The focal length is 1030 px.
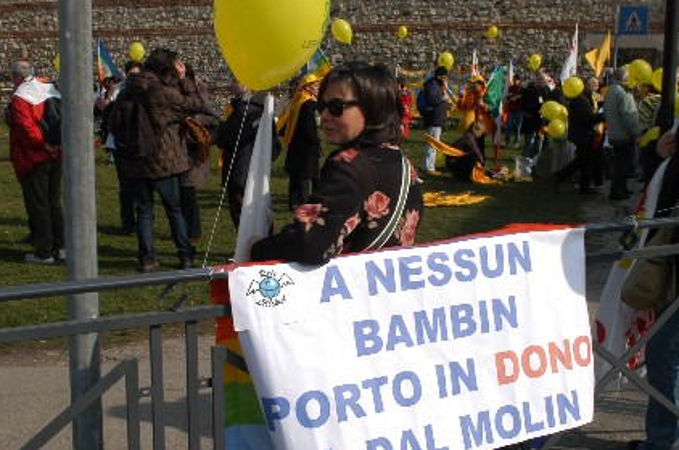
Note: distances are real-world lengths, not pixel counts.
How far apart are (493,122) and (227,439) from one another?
14094 millimetres

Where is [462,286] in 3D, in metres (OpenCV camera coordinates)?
(0.40, 0.20, 3.39)

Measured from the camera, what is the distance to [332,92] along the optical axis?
3493 mm

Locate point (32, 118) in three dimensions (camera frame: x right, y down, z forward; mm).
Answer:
(-2701, -943, 9128)

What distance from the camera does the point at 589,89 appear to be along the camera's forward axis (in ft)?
51.3

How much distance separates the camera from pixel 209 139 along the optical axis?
8848 mm

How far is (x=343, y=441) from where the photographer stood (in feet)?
10.5

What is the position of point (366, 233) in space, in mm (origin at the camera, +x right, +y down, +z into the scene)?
(87, 29, 3383)

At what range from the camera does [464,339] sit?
341 centimetres

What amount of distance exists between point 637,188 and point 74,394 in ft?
43.5

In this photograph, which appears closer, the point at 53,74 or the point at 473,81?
the point at 473,81

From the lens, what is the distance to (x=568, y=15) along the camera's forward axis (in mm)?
25525

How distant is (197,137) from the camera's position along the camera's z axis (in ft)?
28.5

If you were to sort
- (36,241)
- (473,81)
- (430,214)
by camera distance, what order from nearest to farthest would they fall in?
(36,241) < (430,214) < (473,81)

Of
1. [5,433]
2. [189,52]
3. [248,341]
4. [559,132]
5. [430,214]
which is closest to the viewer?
[248,341]

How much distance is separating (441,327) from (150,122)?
18.3ft

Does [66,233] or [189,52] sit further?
[189,52]

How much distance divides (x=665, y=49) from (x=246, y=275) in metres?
7.91

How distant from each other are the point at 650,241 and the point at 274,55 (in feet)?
6.08

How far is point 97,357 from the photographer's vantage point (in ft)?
11.0

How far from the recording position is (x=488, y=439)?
349 cm

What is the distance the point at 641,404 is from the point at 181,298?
3.41 meters
